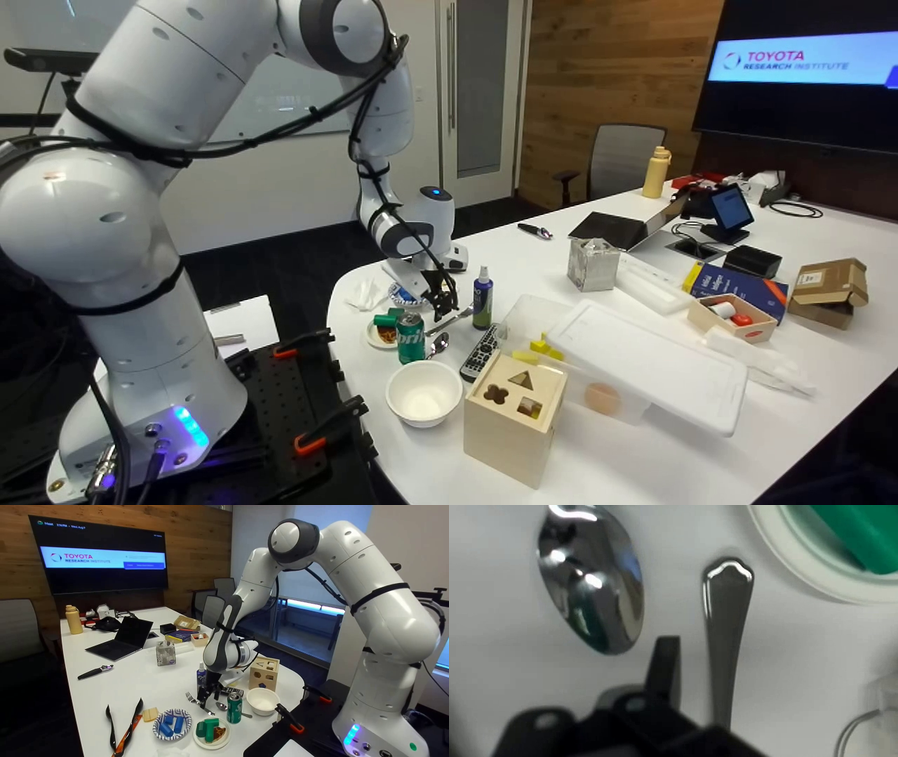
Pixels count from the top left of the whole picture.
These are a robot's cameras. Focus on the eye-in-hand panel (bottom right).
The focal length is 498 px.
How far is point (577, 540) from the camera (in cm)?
19.3
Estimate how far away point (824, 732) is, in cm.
26.8
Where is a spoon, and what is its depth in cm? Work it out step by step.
Location: (591, 584)
Edge pixels: (546, 588), (633, 550)
Span in the image = √((633 − 546)² + (588 − 550)²) = 95 px
True span ≈ 3.8 cm
Distance = focal length × true span / span in the image = 498 × 3.8 / 95 = 19.9 cm
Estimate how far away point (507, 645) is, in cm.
21.4
